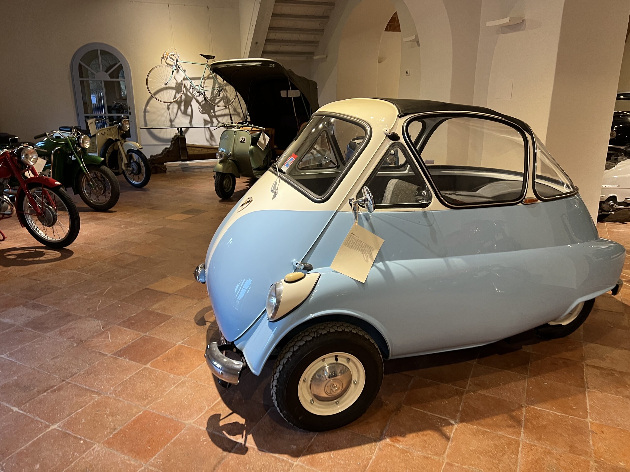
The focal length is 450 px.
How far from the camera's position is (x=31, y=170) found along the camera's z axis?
4891mm

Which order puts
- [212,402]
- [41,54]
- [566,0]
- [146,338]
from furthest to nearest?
[41,54], [566,0], [146,338], [212,402]

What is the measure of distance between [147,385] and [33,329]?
124 centimetres

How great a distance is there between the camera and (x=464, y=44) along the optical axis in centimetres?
553

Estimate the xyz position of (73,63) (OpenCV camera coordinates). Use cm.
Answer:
(-533, -382, 996)

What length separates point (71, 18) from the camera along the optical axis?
9742 mm

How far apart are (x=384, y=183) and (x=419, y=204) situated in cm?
24

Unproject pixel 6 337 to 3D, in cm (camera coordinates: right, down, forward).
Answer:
(-213, 70, 312)

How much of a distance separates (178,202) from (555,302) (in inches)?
228

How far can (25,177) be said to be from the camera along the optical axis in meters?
5.07

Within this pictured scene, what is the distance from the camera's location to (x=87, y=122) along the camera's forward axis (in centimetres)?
706

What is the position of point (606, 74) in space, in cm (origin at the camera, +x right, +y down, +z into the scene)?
(307, -170, 476)

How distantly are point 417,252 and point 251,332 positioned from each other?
3.09 feet

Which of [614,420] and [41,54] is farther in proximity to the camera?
[41,54]

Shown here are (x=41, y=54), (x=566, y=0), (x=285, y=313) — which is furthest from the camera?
(x=41, y=54)

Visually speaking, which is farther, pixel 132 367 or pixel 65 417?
pixel 132 367

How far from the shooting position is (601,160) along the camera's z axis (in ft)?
16.6

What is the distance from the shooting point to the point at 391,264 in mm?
2279

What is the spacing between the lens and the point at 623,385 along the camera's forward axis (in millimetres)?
2646

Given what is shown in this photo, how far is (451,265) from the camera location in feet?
7.77

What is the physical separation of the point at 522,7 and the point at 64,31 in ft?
30.4

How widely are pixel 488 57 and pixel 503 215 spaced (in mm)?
3792

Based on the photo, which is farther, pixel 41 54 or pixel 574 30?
pixel 41 54
